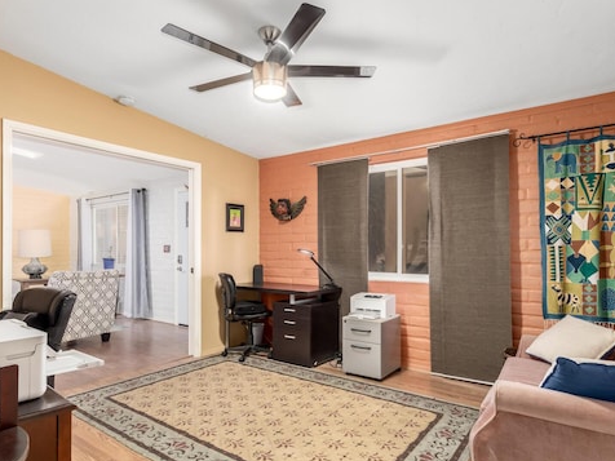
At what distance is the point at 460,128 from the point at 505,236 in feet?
3.42

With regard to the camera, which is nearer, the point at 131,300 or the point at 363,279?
the point at 363,279

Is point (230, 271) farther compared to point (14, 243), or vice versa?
point (14, 243)

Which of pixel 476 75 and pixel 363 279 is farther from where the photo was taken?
pixel 363 279

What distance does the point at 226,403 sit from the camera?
116 inches

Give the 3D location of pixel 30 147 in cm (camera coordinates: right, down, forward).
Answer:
(-350, -104, 502)

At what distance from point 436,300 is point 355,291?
85cm

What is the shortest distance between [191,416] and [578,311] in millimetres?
2879

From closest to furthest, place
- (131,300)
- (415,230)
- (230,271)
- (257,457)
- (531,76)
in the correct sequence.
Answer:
1. (257,457)
2. (531,76)
3. (415,230)
4. (230,271)
5. (131,300)

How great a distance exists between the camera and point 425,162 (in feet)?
12.5

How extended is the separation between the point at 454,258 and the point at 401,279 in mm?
618

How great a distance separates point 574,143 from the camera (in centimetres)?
301

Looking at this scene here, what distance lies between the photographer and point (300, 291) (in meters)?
3.93

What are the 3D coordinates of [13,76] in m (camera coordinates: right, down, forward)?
(-2.19, -1.14, 2.98)

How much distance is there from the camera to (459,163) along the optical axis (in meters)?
3.50

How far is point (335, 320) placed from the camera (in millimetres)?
4189

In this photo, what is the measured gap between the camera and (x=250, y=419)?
2.66m

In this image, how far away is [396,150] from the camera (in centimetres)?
393

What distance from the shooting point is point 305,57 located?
2757 mm

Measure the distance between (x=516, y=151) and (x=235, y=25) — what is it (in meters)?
2.38

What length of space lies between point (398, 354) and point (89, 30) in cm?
353

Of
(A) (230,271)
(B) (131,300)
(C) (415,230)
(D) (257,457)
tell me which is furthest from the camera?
(B) (131,300)

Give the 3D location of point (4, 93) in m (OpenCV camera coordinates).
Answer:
(-2.22, -1.00, 2.93)
